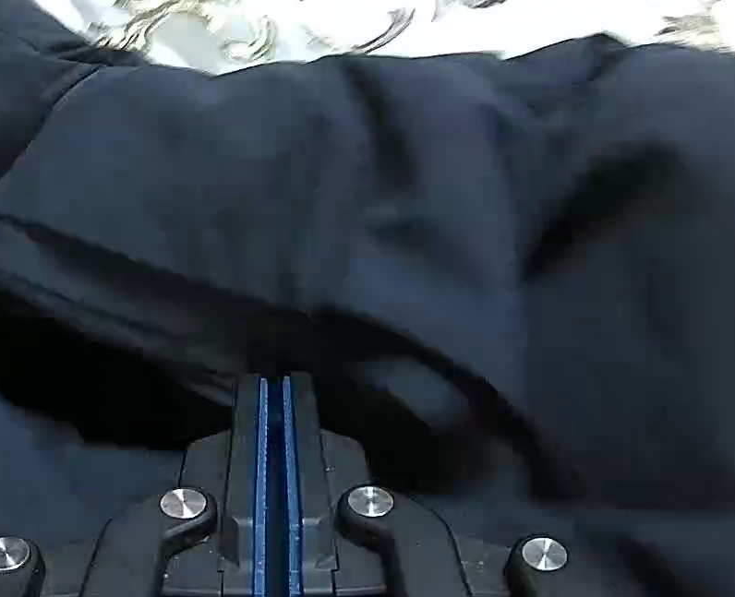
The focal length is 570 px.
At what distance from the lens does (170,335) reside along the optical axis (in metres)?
0.120

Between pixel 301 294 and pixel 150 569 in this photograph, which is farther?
pixel 301 294

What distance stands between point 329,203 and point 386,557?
0.252ft

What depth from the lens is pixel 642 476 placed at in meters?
0.110

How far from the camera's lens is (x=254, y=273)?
0.395ft

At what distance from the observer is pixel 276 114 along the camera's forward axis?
0.124 meters

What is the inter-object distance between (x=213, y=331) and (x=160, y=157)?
44 mm

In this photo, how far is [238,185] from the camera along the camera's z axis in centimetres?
12.3

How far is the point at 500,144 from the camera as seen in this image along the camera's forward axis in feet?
0.422

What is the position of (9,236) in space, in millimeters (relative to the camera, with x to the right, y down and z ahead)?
(-90, -14, 121)

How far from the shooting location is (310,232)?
4.77 inches

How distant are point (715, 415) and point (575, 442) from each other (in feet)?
0.107

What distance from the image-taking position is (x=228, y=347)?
0.392ft

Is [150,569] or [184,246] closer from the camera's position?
[150,569]

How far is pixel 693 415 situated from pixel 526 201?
0.203 ft

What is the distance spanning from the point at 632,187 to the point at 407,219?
53mm

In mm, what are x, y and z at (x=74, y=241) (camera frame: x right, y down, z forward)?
(-69, -13, 120)

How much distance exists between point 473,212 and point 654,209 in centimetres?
4.3

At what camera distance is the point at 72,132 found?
0.422 feet

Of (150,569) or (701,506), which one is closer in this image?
(150,569)

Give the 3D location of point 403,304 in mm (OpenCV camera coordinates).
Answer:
(7, 1, 115)
